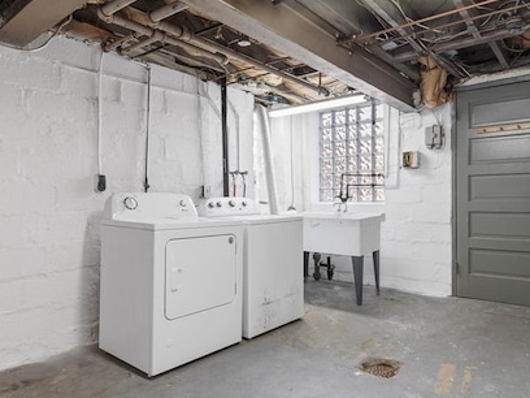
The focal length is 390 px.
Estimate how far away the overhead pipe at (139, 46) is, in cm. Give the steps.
Edges: (121, 54), (154, 37)
Physical size: about 27.7 cm
Size in pixels = sqrt((154 - 121)^2 + (54 - 37)^2) = 37 px
Depth = focal length * physical size / size in pixels = 390 * 27.7 / 37 = 292.0 cm
